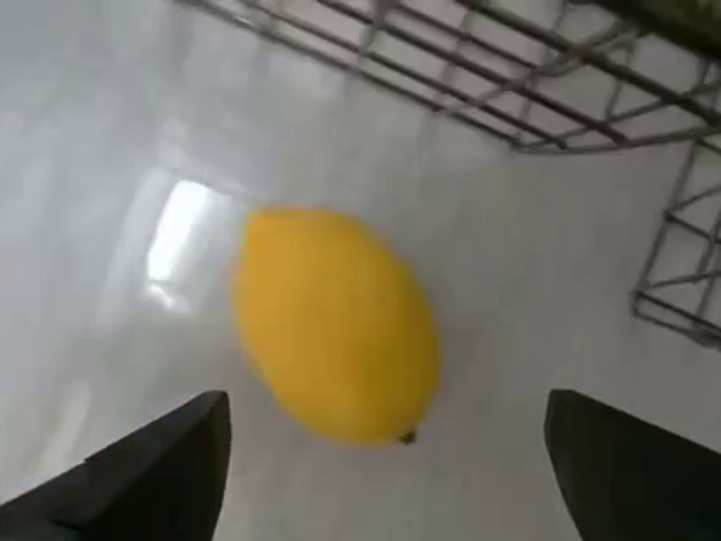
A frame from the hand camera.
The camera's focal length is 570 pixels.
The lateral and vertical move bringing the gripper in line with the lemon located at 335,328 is 0.011 m left and 0.003 m up.
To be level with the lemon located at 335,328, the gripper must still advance 0.042 m.
